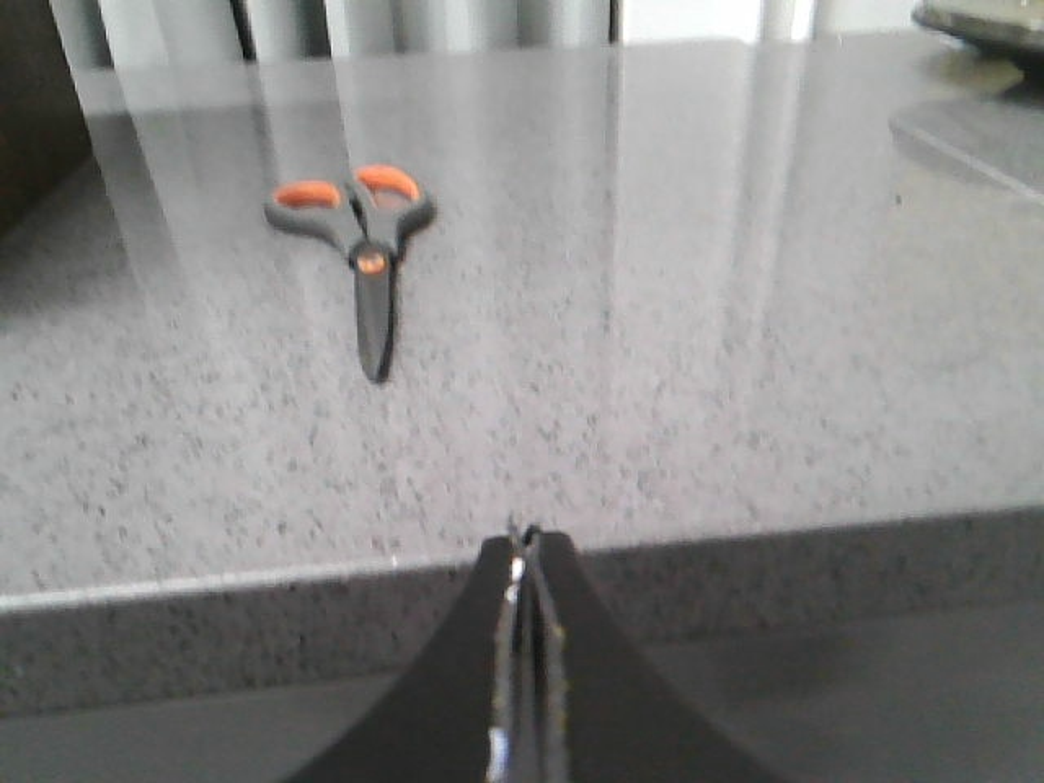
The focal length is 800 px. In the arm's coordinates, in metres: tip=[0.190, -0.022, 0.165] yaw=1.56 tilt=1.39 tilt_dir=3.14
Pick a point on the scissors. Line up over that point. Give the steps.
Scissors: pixel (362, 245)
Where the gripper would land: below the picture
Offset right in the picture ≈ -0.072 m
Offset up in the picture ≈ 0.253 m
Picture right, in the arm's axes = (cos(yaw), sin(yaw)) = (cos(1.56), sin(1.56)) = (0.011, 1.000)
Picture up, in the arm's axes = (-sin(yaw), cos(yaw)) = (-1.000, 0.011)
Move = offset right × picture right + offset up × picture up = -0.072 × (0.011, 1.000) + 0.253 × (-1.000, 0.011) = (-0.254, -0.069) m
Target = tip + move = (0.190, -0.022) + (-0.254, -0.069) = (-0.064, -0.091) m
Distance to move = √((-0.254)² + (-0.069)²) = 0.263 m
Lined up already (within 0.02 m)? 0.263 ≥ 0.02, so no
